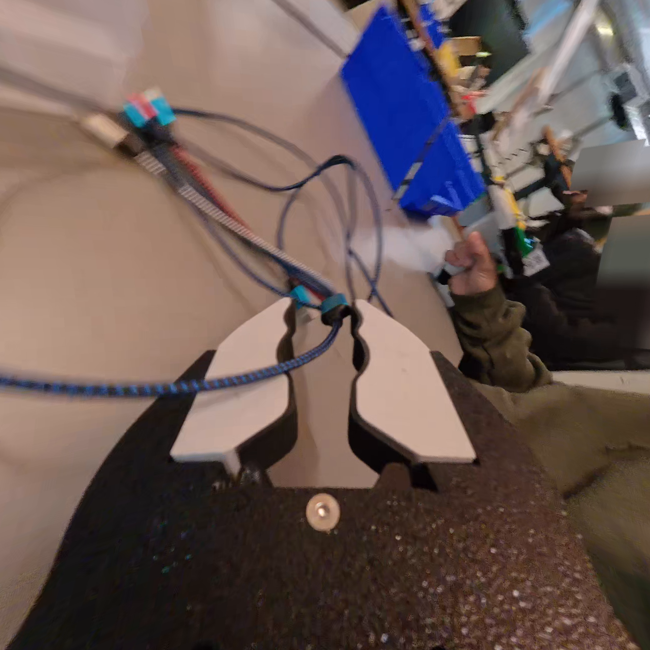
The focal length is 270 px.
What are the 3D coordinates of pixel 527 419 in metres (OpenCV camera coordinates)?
(0.246, 0.115, 0.331)

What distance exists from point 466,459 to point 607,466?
0.363m

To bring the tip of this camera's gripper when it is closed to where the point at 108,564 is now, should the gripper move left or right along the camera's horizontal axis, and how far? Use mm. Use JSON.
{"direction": "left", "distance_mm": 35}

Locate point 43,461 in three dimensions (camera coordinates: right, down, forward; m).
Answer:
(-0.099, 0.048, 0.096)

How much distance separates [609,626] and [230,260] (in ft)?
0.646

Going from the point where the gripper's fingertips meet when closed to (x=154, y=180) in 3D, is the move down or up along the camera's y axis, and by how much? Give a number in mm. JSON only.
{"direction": "up", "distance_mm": 75}

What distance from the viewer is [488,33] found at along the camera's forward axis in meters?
4.648

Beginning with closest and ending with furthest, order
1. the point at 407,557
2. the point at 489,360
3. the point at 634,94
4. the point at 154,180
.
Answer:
the point at 407,557 < the point at 154,180 < the point at 489,360 < the point at 634,94

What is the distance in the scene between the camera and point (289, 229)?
0.237 m

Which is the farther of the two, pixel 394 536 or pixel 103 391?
pixel 103 391

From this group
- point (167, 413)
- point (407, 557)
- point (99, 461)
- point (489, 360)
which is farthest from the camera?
point (489, 360)

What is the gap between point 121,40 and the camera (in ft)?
0.380

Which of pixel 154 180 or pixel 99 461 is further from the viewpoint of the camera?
pixel 154 180

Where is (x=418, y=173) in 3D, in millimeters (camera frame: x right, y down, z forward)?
(147, -236, 426)

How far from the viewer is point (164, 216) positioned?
6.26 inches

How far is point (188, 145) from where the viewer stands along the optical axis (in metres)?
0.189

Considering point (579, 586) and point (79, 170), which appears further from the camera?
point (79, 170)

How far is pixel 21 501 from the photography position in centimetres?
9.0

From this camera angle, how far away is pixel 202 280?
163 millimetres

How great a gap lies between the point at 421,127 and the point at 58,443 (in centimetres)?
51.4

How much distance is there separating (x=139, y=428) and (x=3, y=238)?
109 millimetres

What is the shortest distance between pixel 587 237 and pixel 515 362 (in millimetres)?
197

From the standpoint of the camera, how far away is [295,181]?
0.268 meters

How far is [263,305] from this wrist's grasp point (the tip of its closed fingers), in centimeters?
6.3

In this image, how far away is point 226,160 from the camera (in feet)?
0.690

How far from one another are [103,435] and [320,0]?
0.813 m

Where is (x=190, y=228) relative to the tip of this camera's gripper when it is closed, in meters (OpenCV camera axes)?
(-0.083, -0.049, 0.026)
